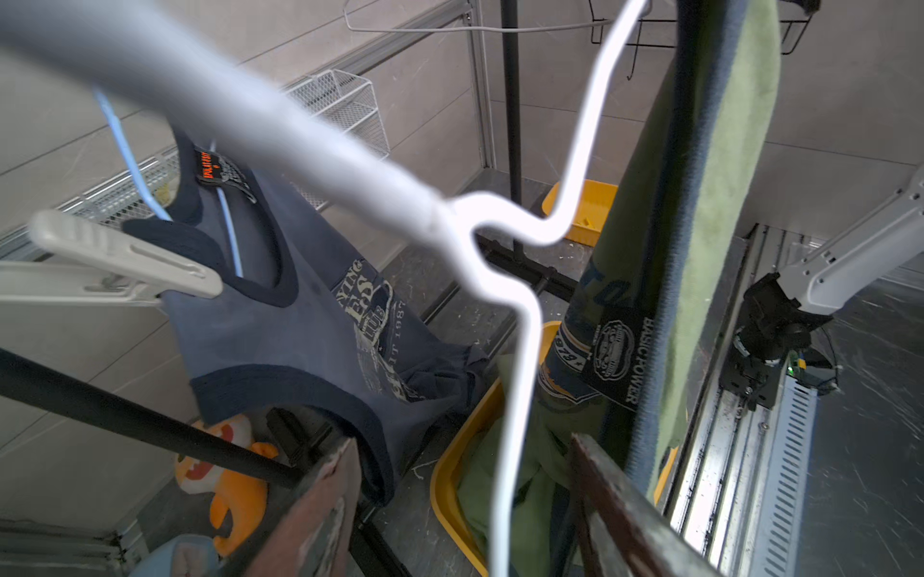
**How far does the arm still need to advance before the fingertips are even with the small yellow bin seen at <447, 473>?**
9.5 in

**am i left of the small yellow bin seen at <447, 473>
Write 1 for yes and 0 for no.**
0

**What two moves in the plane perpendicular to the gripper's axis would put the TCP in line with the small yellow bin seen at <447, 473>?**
left: 0.8 in, then down: 14.8 in

